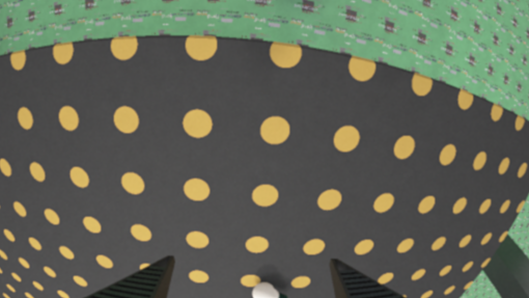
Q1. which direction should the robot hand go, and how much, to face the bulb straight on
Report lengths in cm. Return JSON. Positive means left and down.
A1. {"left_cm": -1.9, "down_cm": 13.8}

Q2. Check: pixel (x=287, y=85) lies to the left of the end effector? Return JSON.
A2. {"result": false}

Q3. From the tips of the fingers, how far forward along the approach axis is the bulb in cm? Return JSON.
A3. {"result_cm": 8.4}

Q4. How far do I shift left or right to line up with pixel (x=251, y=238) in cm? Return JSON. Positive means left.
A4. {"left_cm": 0.1}

